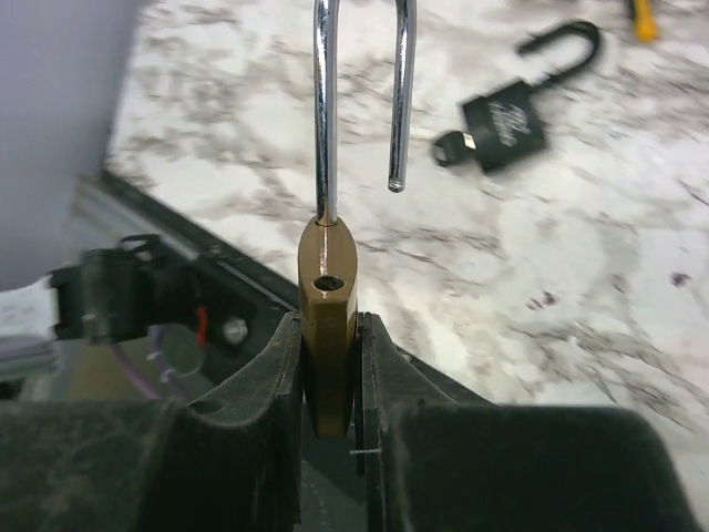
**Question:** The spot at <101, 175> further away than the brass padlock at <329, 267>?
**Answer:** yes

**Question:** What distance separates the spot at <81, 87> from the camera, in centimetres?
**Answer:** Depth: 58.1 centimetres.

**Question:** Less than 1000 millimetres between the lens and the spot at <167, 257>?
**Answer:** yes

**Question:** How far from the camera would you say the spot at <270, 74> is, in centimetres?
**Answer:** The depth is 44.3 centimetres.

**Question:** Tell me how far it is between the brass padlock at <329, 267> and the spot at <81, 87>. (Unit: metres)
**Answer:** They're about 0.643 metres apart.

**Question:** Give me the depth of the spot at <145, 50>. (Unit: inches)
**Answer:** 21.6 inches from the camera.

